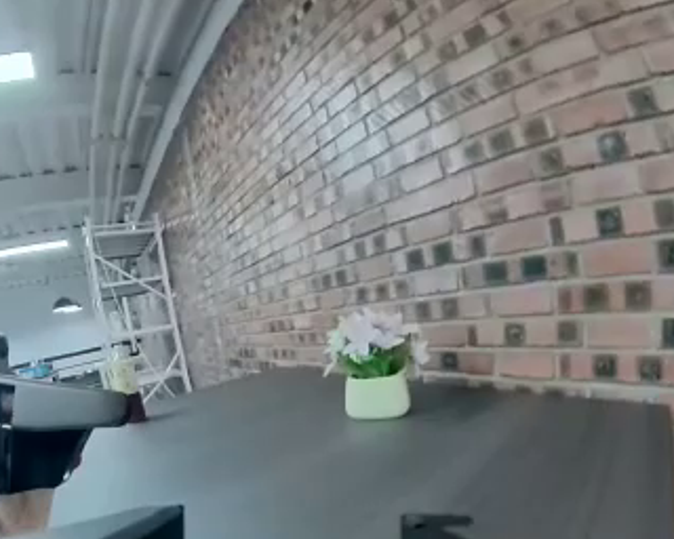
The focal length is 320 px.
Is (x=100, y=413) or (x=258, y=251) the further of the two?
(x=258, y=251)

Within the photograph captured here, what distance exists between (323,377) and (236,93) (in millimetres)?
1253

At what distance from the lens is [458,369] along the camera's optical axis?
0.684 m

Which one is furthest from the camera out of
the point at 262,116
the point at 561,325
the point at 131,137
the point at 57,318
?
the point at 57,318

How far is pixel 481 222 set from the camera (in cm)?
64.5

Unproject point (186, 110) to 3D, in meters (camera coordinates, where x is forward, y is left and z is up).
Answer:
(1.840, 0.888, 1.033)

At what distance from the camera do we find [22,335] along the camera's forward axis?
3267mm

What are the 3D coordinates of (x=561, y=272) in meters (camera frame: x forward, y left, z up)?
(0.532, -0.401, 0.012)

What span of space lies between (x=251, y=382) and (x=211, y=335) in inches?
38.11

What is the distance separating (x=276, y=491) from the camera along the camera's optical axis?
0.329 metres

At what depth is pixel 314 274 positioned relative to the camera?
1046 mm

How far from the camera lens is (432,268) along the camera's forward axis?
0.733m

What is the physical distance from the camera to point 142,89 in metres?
1.747

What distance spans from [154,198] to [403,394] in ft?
9.341

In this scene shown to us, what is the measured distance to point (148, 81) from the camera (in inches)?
67.13

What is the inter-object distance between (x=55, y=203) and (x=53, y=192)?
0.410 ft

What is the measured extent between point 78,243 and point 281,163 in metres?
4.592

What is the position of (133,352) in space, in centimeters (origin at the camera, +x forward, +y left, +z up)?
(311.9, 234.3, -86.8)

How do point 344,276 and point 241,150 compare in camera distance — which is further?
point 241,150

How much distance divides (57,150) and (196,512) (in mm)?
3687

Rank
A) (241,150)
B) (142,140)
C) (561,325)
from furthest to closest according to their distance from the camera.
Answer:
(142,140) > (241,150) > (561,325)

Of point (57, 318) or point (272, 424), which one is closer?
point (272, 424)

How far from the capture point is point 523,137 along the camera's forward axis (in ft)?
1.876
